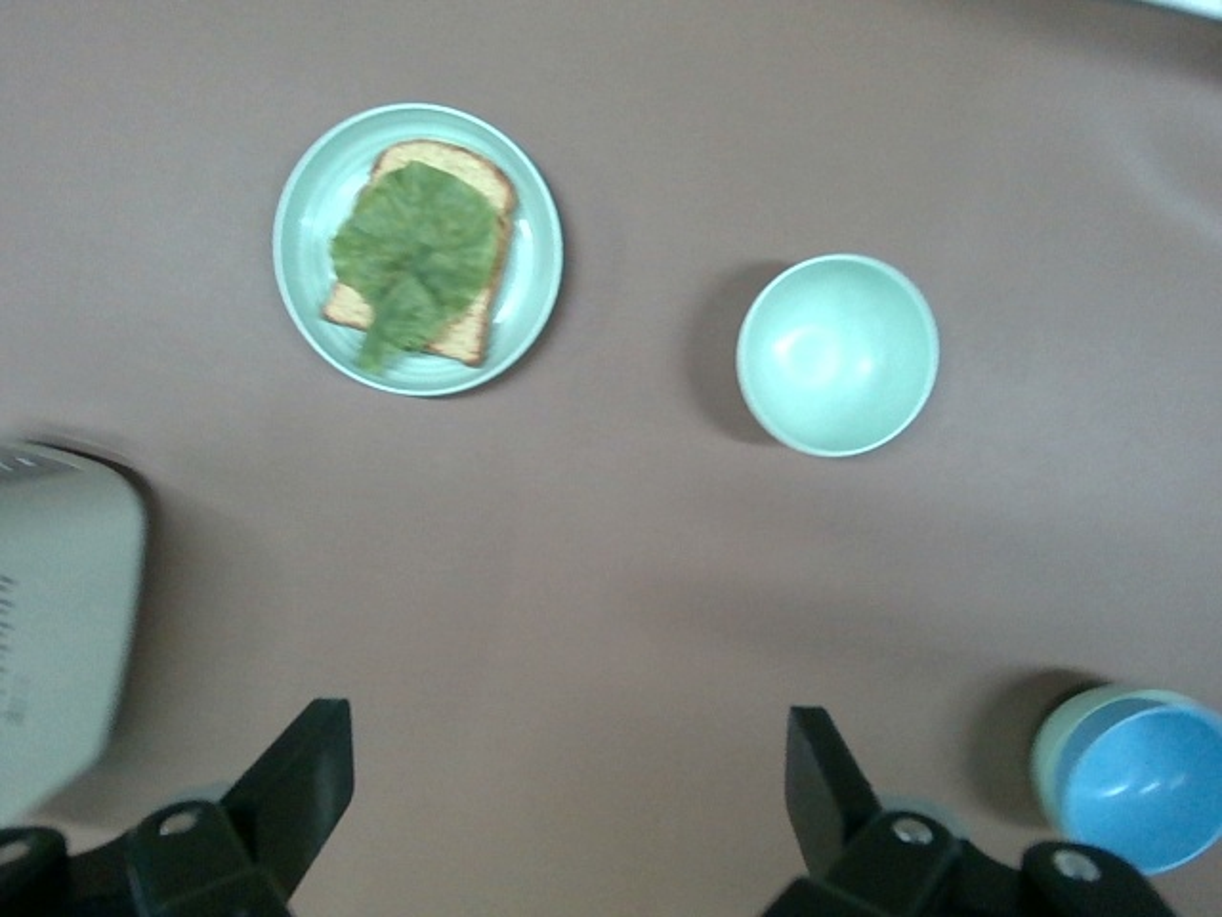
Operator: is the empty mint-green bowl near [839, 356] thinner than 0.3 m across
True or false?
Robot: True.
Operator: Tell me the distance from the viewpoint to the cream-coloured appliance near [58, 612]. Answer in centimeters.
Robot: Roughly 46.1 cm.
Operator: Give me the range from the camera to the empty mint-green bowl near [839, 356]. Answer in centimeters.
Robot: Roughly 54.4 cm.
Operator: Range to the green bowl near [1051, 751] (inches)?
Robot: Roughly 21.8 in.
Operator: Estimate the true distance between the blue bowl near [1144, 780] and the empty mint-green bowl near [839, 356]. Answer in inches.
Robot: Roughly 16.2 in.
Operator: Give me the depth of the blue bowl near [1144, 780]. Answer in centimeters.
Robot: Roughly 57.2 cm.
